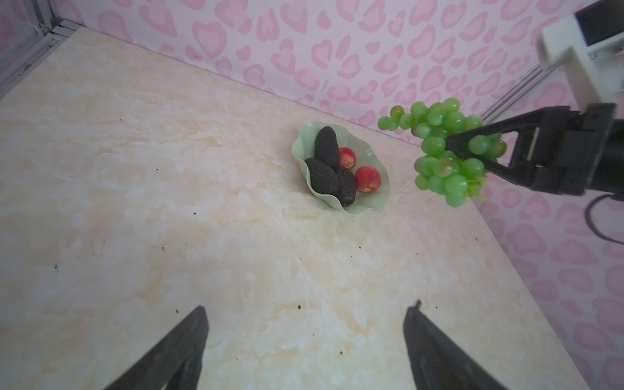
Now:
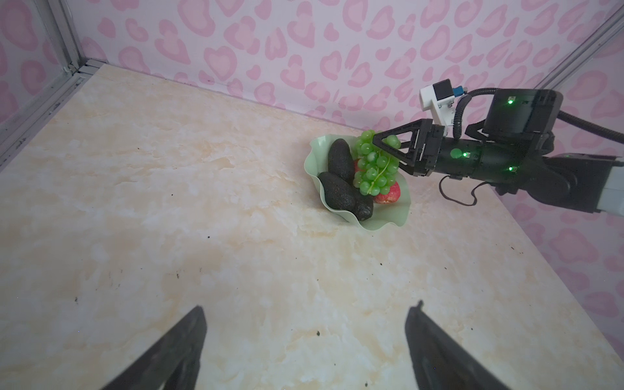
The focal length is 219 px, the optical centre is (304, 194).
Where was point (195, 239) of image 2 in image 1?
[181, 214]
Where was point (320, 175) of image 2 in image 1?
[307, 160]
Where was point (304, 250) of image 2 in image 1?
[289, 231]
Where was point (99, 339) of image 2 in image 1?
[82, 306]
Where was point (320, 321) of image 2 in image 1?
[302, 296]
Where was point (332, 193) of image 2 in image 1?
[317, 178]
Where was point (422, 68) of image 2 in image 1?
[408, 65]
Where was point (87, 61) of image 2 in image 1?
[62, 22]
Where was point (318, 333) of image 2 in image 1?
[299, 307]
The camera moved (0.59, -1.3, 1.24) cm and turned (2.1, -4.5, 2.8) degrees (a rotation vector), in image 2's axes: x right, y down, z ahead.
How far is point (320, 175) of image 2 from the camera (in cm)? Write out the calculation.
Match in image 1: (307, 160)
Lens distortion: small
With the camera's turn undone = (307, 160) rotated by (-2.1, 4.5, -2.8) degrees = (323, 168)
Shift in y = 168 − 175 = -7 px, too small to triangulate
Depth ≈ 43.1 cm
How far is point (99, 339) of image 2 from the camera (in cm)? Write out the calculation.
Match in image 1: (82, 306)
Lens distortion: small, but non-square pixels can throw off triangulation
Depth ≈ 22.2 cm
